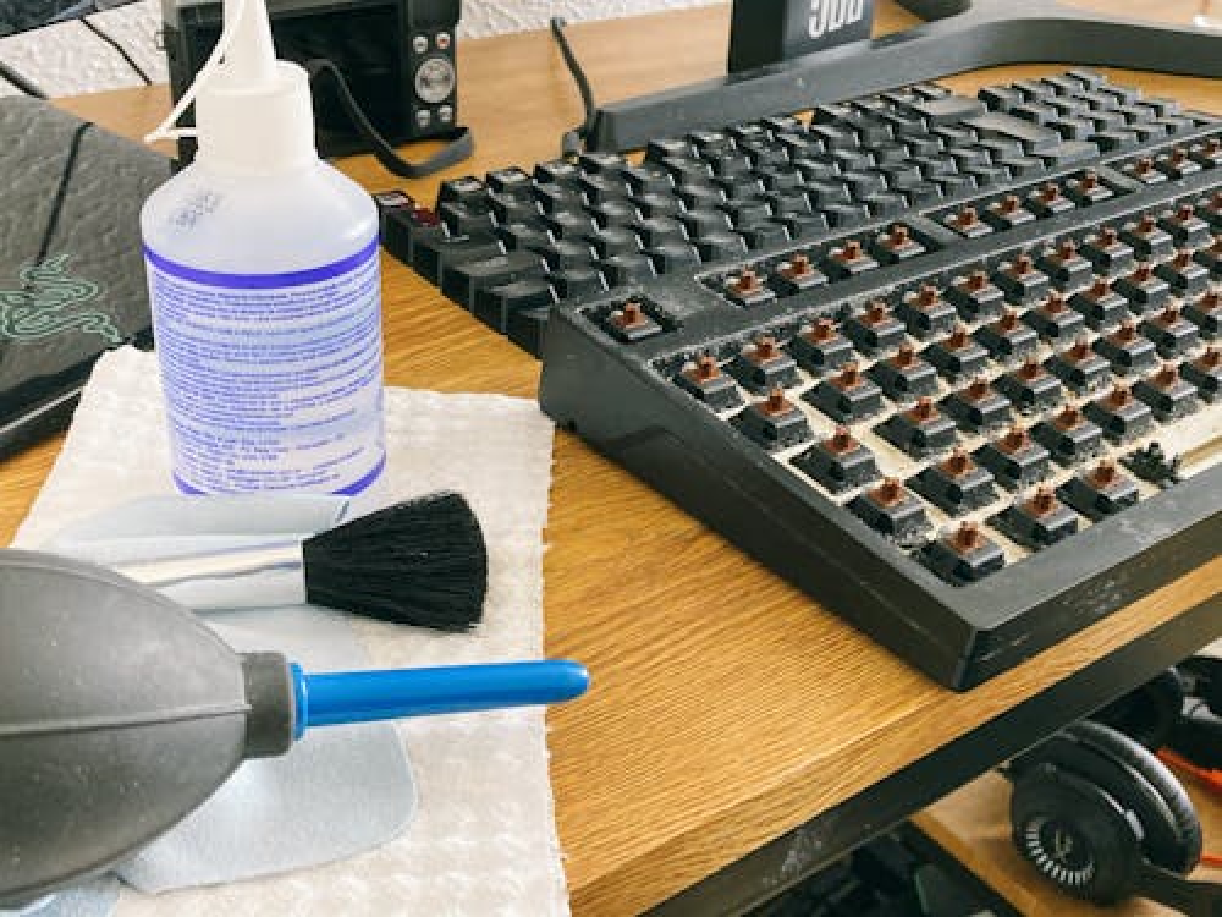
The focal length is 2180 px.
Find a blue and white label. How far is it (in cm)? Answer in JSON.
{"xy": [272, 375], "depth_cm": 55.2}
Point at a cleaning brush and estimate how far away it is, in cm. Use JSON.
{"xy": [353, 566], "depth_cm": 55.2}
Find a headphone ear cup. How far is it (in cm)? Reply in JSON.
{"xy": [1145, 795], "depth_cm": 84.3}
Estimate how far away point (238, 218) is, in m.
0.539
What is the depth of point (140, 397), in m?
0.623
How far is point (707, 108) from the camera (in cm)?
82.5
